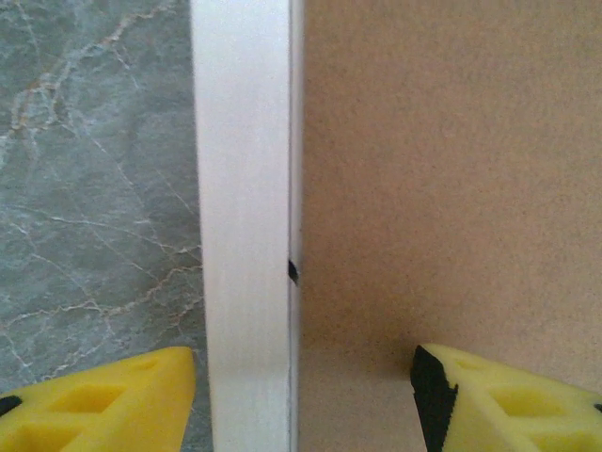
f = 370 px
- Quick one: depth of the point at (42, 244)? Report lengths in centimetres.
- 9.8 centimetres
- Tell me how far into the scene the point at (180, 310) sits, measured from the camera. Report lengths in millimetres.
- 106 millimetres
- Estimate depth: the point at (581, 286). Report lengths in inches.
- 4.1 inches
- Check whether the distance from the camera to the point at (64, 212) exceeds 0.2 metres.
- No
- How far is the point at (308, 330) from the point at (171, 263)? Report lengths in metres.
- 0.044 metres
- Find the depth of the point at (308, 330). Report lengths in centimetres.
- 10.8 centimetres
